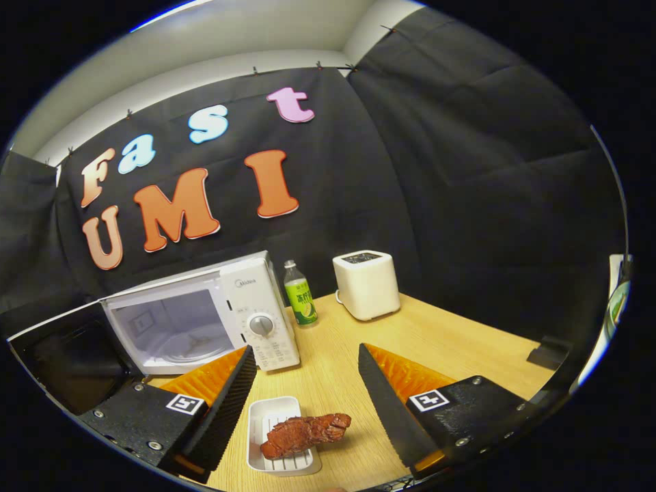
Prompt: If you measured from the camera, how much farther would the microwave at (206,318) be than the point at (268,277)? In centimeters, please.
Response: 19.5cm.

Prompt: Depth-wise, the point at (364,403) or the point at (385,178): which comes first?
Response: The point at (364,403).

Prompt: So how far away from us is the point at (324,96) in this picture? In centimeters, please.
Response: 83.3cm.

